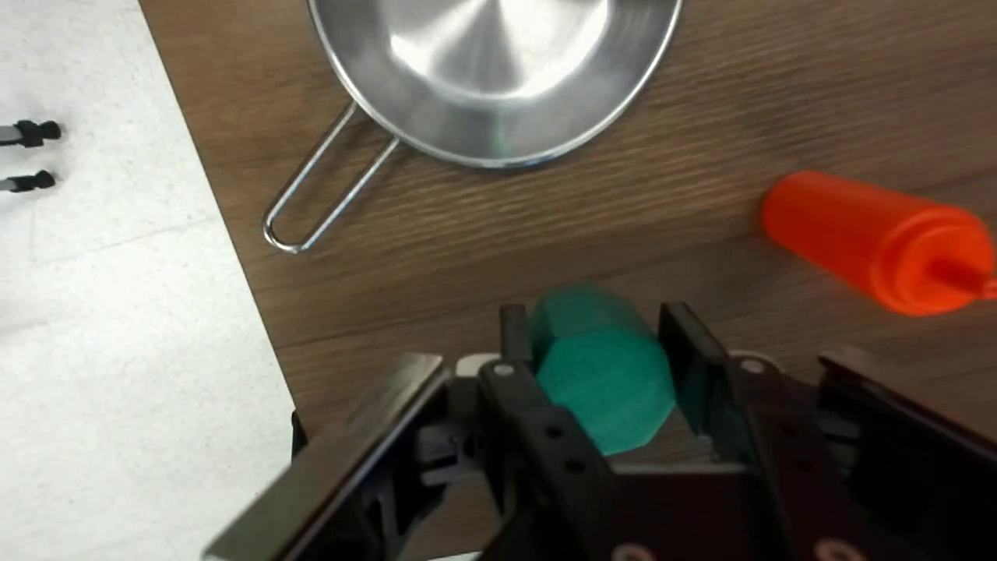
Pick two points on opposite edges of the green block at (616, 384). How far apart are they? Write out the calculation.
Real size ≈ 5.2 cm
Opposite edges: (546, 295), (654, 433)
Apparent size = √((654 − 546)² + (433 − 295)²) = 175 px
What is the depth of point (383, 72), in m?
0.228
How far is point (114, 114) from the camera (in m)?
0.921
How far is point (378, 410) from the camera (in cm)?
11.0
